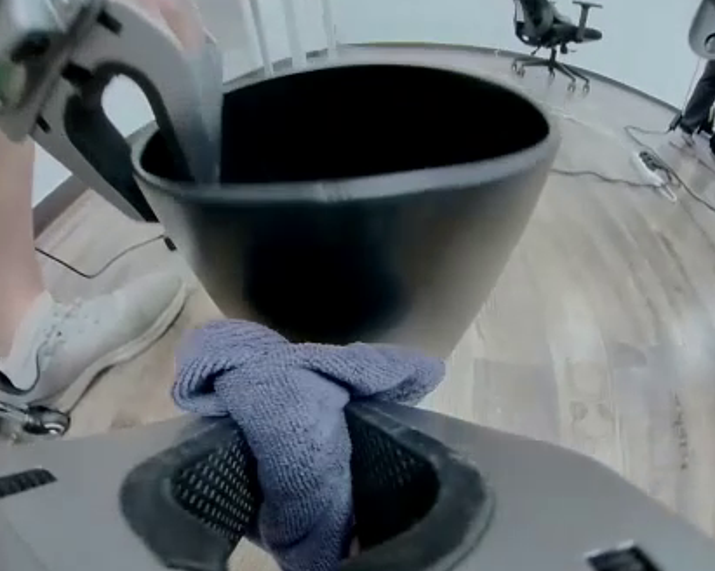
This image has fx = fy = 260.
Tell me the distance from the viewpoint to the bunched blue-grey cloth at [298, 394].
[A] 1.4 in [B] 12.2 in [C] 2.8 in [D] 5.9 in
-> C
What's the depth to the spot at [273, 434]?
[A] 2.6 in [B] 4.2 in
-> A
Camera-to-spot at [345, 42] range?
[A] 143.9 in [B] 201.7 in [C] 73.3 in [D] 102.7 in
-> D
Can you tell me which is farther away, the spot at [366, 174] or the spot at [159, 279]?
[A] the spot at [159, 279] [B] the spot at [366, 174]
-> A
